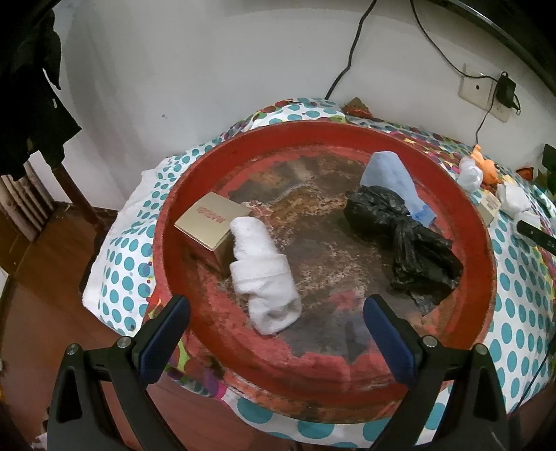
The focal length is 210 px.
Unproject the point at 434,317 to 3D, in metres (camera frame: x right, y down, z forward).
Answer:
(0.132, 0.069, 0.135)

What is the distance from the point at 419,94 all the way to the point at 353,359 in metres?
0.486

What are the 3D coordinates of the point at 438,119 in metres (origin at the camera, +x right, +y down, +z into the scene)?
(0.358, -0.258, 0.322)

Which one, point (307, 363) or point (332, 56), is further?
point (332, 56)

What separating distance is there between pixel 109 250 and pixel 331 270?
0.427 m

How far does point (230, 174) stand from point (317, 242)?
0.141 m

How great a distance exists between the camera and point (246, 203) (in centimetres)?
22.2

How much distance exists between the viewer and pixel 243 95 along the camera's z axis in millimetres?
413

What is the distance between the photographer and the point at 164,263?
0.137 metres

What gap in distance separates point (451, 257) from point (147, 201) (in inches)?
23.14

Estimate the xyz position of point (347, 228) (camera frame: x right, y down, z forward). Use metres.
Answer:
(0.067, -0.007, 0.196)

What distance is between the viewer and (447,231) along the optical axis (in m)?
0.187

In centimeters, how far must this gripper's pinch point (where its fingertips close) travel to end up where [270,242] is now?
3.2

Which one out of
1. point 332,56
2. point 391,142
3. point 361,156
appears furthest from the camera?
point 332,56

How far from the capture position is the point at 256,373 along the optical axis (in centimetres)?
11.9

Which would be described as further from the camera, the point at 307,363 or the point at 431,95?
the point at 431,95

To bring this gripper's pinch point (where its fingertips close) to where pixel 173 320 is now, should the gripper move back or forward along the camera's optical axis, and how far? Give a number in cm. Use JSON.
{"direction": "back", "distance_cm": 4.6}

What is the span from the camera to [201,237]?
14.1 centimetres

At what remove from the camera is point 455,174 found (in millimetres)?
255

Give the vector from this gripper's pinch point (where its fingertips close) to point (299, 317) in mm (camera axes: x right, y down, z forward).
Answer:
(17, 25, 17)

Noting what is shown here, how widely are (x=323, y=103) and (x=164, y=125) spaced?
0.457 metres

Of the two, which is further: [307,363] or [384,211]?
[384,211]

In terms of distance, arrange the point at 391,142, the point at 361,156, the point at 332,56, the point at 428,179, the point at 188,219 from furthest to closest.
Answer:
the point at 332,56 → the point at 361,156 → the point at 391,142 → the point at 428,179 → the point at 188,219

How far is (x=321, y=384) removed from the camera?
0.381 feet

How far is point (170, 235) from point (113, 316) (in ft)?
0.898

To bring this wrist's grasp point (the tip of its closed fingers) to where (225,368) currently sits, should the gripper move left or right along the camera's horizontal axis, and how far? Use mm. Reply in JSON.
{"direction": "left", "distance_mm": 26}

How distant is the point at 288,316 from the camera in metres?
0.132
